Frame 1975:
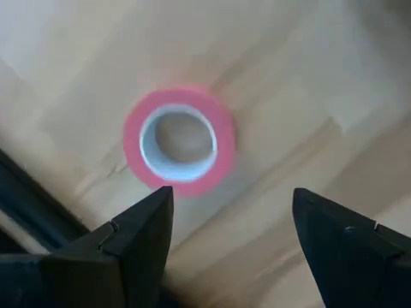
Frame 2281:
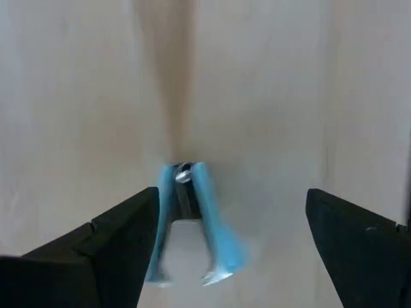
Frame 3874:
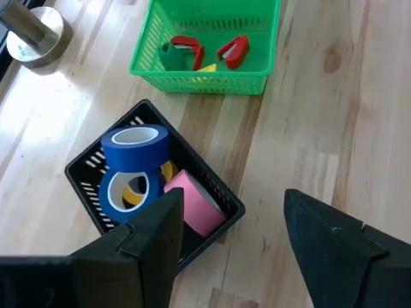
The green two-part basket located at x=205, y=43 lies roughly 30.3 cm from the fingertips.
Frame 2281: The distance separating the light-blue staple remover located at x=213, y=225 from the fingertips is 1.9 cm.
